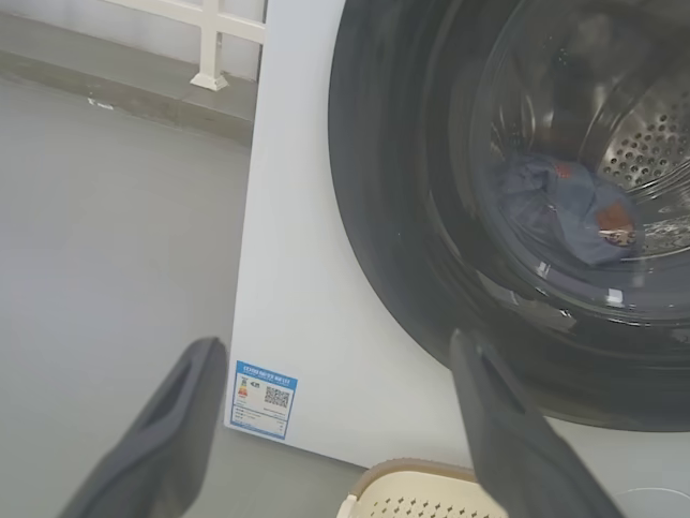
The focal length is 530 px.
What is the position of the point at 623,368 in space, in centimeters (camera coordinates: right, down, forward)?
(20.9, 8.3, 38.4)

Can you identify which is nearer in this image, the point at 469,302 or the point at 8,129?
the point at 469,302

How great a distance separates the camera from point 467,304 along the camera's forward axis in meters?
0.396

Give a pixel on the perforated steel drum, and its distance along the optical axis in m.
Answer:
[686, 128], 0.384 m

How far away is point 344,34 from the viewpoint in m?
0.306

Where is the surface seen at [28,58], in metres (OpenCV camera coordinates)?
(-0.672, -0.425, 1.086)

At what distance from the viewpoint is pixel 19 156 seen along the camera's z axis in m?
0.964

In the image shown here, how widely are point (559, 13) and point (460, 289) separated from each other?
0.200 metres

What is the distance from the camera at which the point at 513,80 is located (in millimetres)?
367

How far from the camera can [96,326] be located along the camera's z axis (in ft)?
2.249

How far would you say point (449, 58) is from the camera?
0.324 m

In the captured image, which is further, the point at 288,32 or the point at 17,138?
the point at 17,138

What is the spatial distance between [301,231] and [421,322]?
0.392 feet

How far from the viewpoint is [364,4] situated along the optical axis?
29.3cm

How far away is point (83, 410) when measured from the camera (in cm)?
58.2

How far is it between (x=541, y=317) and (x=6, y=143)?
3.383 ft

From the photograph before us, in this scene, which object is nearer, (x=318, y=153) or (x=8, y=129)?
(x=318, y=153)

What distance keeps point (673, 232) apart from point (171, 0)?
980mm
